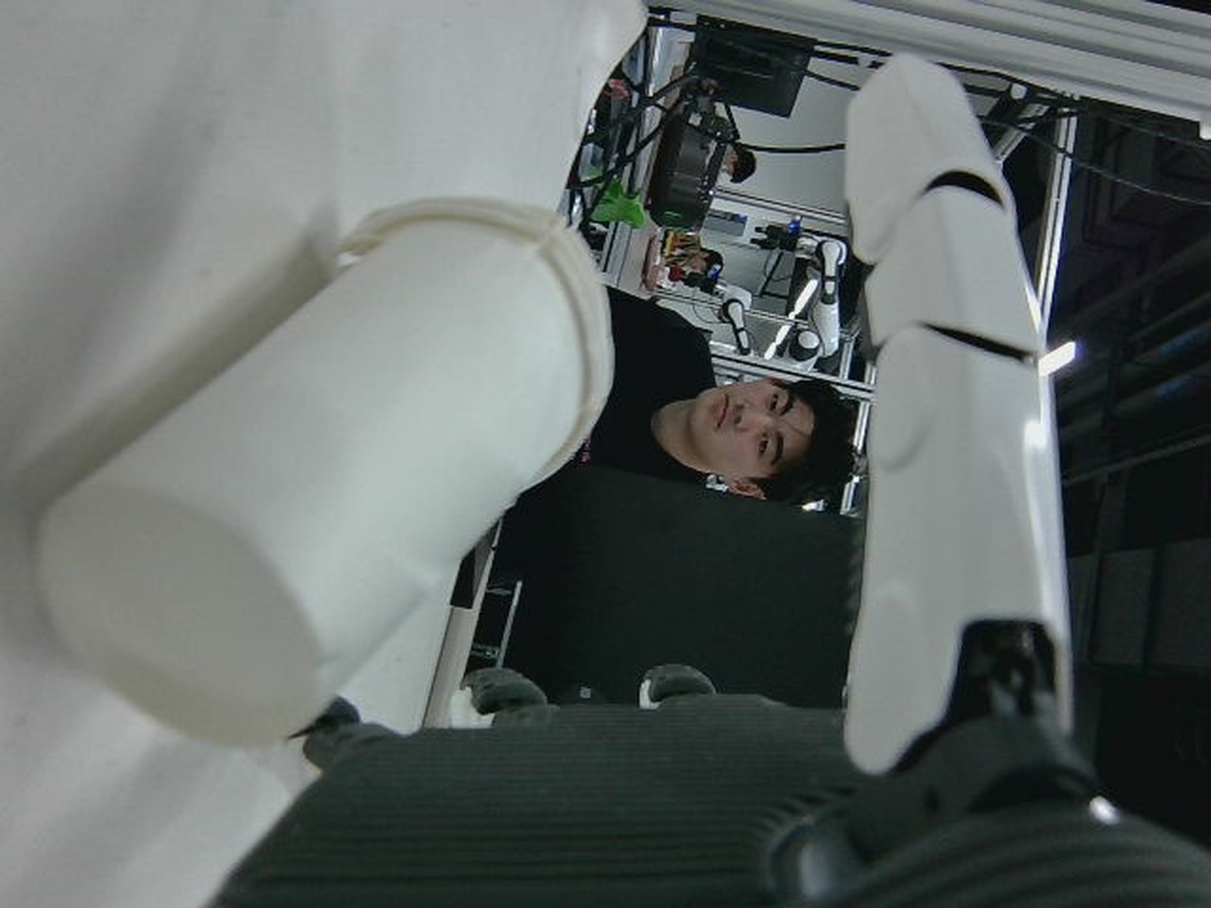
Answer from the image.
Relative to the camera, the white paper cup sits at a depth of 14.0 centimeters.
